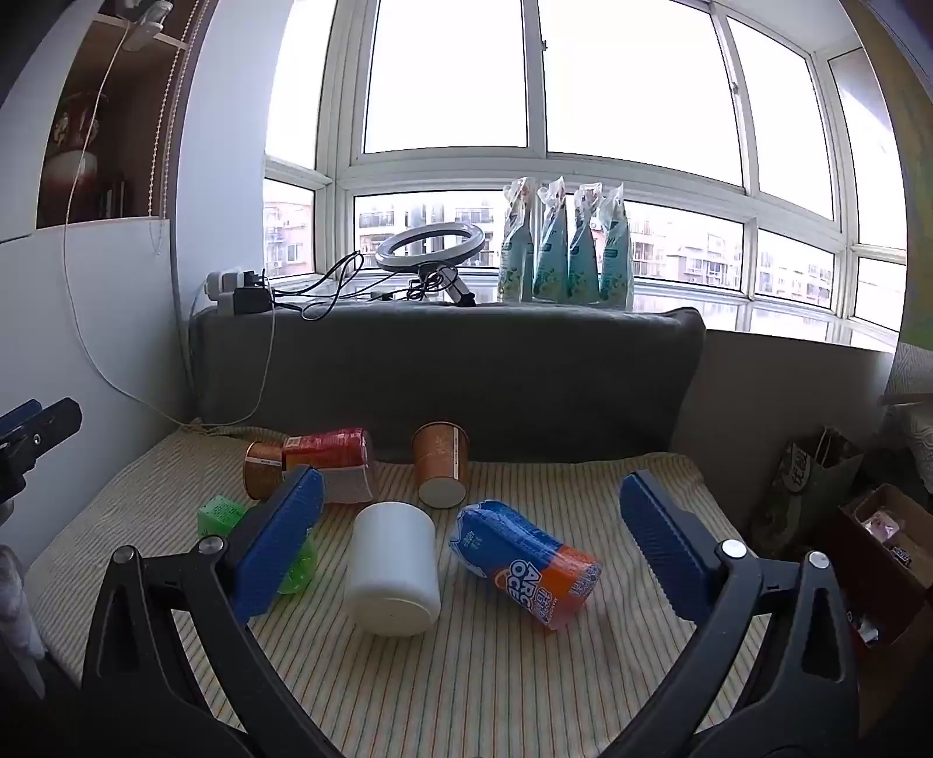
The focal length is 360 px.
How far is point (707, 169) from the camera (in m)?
1.00
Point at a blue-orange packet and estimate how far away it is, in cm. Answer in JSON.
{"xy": [549, 577], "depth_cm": 21.4}
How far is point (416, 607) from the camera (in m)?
0.20
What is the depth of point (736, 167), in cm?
96.4
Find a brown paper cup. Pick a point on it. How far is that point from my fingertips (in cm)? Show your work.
Where the fingertips would meet: at (471, 468), depth: about 12.9 cm
Brown paper cup: at (442, 446), depth: about 38.8 cm
Forward = object depth - fingertip depth = 38.8 - 12.9 = 25.9 cm
Right of the fingertips: about -3.0 cm
Down from the fingertips: about 4.8 cm
Straight-line distance = sqrt(forward^2 + right^2 + down^2) = sqrt(25.9^2 + (-3.0)^2 + 4.8^2) = 26.5 cm
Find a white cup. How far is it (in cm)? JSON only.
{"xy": [390, 590], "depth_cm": 19.8}
